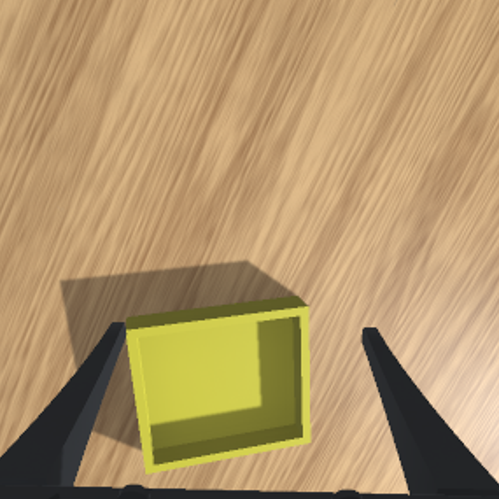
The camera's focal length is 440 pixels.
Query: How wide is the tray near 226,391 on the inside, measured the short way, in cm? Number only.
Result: 6.0
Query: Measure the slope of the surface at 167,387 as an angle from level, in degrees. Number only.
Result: 0
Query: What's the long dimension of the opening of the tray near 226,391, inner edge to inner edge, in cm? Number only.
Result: 6.7
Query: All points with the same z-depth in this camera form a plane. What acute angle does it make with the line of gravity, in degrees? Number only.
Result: 72
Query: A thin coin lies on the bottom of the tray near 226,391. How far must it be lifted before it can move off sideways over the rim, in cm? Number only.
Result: 1.1
